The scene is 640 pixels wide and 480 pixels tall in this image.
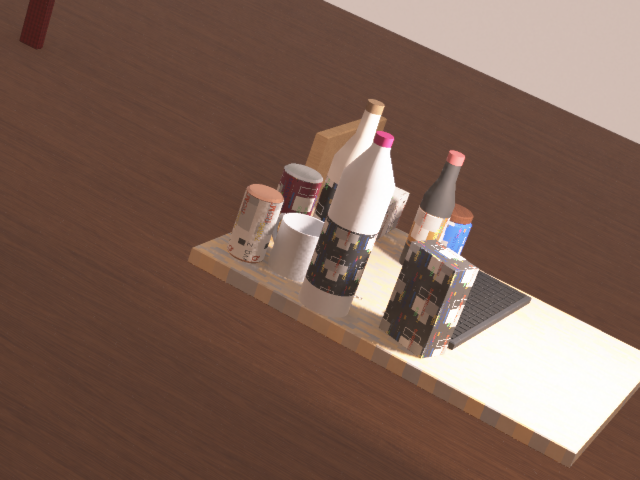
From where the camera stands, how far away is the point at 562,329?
2.70 meters

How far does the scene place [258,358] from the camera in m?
3.71

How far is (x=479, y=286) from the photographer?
271.1 cm

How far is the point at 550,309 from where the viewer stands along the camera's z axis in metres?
2.77

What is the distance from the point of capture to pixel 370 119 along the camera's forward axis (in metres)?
2.53

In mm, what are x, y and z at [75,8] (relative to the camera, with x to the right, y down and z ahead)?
(-991, -938, 5984)

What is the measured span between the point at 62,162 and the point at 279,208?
2108 millimetres

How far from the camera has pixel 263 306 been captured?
4.00m

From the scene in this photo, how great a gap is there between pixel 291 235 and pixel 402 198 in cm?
41.9

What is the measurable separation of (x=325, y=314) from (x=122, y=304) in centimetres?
141.9

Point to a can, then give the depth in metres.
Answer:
(255, 223), 2.474 metres

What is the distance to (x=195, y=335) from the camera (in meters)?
3.71

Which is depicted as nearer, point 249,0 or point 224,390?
point 224,390

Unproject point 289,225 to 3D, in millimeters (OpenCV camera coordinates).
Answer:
(-51, -24, 2484)

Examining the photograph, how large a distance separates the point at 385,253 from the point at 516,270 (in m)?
2.21

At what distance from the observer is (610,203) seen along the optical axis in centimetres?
594.9

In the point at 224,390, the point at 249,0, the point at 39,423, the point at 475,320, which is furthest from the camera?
the point at 249,0

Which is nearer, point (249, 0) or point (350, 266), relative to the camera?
point (350, 266)
